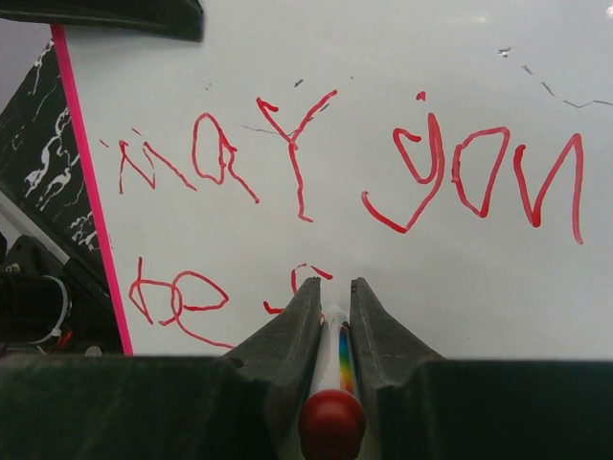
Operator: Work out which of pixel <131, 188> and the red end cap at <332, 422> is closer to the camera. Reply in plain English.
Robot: The nearer one is the red end cap at <332, 422>.
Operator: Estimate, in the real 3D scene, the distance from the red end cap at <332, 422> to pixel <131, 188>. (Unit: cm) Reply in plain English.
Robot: The distance is about 17.3 centimetres.
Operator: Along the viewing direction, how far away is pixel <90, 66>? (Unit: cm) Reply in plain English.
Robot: I'd estimate 18.7 centimetres.
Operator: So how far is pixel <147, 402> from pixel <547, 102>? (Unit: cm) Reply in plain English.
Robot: That's roughly 15.3 centimetres.
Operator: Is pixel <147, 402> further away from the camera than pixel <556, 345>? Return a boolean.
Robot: False
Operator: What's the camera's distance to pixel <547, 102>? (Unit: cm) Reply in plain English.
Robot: I'd estimate 13.7 centimetres.
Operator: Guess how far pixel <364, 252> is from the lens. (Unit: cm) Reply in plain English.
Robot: Close to 18.2 centimetres.
